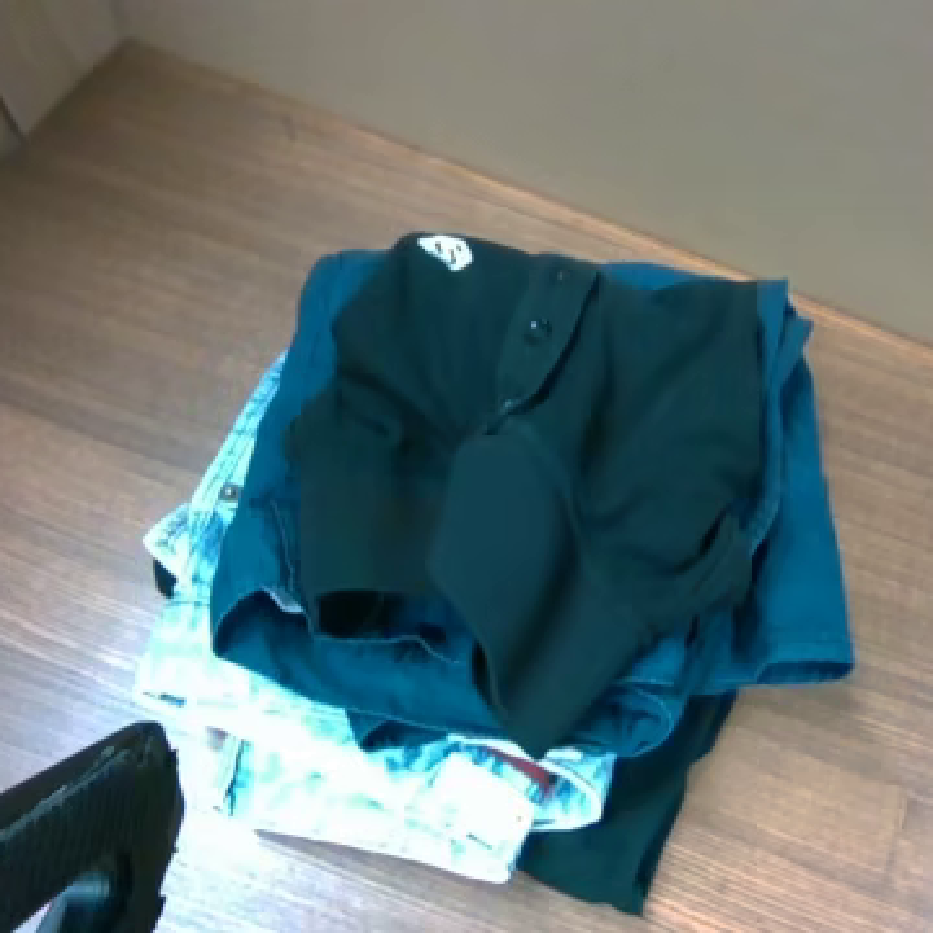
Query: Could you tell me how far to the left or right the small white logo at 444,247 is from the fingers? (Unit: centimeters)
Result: left: 6.7 centimeters
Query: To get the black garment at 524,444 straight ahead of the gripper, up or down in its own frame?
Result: down
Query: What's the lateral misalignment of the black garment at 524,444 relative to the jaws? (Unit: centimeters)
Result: left: 2.5 centimeters
